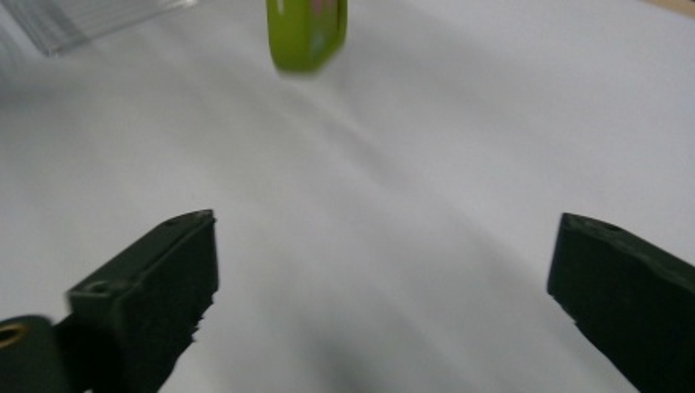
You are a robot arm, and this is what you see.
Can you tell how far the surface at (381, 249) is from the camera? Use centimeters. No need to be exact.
16 centimeters

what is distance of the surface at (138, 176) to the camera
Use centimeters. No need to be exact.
18 centimeters

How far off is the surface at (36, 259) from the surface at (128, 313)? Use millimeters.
139 millimeters

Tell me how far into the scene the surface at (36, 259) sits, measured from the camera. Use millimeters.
155 millimeters

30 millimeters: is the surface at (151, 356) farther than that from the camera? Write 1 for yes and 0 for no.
1

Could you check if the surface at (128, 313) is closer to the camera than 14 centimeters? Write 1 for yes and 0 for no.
1

